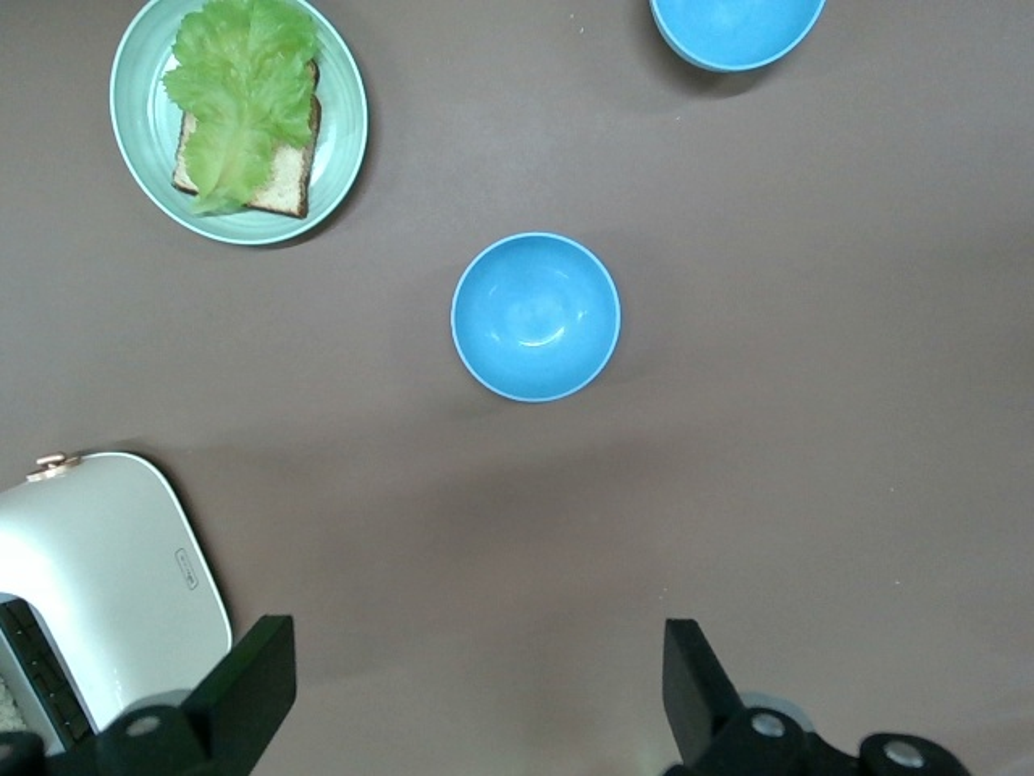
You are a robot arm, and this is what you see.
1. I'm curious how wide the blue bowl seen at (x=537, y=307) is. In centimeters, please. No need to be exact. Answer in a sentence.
Measured across, the blue bowl seen at (x=537, y=307) comes to 14 centimeters.
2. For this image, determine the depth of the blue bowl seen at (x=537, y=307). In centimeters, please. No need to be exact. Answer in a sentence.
In this image, the depth of the blue bowl seen at (x=537, y=307) is roughly 54 centimeters.
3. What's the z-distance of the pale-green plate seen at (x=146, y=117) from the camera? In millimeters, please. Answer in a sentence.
The pale-green plate seen at (x=146, y=117) lies at roughly 502 millimeters from the camera.
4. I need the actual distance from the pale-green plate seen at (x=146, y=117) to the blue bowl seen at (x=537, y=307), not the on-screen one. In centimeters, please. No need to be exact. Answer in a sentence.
Measured point to point, the pale-green plate seen at (x=146, y=117) and the blue bowl seen at (x=537, y=307) are 35 centimeters apart.
